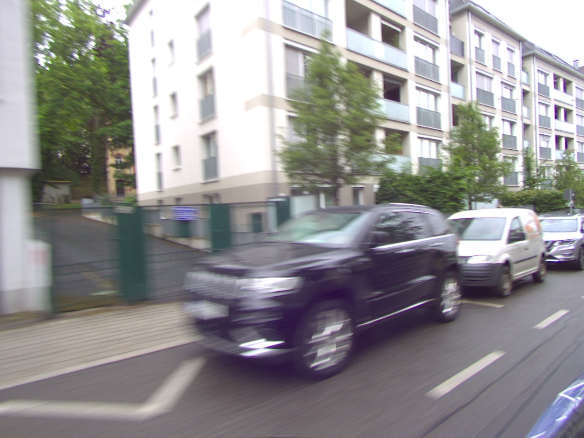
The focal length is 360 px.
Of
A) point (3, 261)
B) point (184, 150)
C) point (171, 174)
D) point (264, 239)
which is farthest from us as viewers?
point (171, 174)

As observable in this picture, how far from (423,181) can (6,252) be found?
560 inches

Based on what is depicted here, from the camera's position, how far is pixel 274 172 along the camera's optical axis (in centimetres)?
1376

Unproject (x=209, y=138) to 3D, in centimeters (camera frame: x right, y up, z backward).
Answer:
(-411, 383, -1781)

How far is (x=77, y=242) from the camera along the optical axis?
223 inches

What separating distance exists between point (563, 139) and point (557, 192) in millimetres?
17253

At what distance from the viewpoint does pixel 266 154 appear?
44.9ft

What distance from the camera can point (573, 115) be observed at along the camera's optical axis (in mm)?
38501

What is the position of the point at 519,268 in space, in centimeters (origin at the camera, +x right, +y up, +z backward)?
(484, -102, -791)

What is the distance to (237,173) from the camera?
15.1 m

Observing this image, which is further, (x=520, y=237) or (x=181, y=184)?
(x=181, y=184)

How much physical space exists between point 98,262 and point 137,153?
20647 mm

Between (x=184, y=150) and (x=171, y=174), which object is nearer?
(x=184, y=150)

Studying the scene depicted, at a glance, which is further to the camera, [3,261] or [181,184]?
[181,184]

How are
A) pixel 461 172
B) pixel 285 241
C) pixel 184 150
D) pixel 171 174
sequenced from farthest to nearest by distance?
pixel 171 174 → pixel 184 150 → pixel 461 172 → pixel 285 241

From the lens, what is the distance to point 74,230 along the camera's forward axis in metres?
5.64

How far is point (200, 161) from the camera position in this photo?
1759 centimetres

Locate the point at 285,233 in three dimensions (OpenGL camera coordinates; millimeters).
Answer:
(-107, -195, -5289)

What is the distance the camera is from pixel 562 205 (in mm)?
23939

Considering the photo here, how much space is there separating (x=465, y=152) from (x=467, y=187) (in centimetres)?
224

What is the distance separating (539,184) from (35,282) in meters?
31.4

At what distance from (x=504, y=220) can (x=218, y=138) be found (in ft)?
38.4

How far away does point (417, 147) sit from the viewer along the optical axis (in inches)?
813
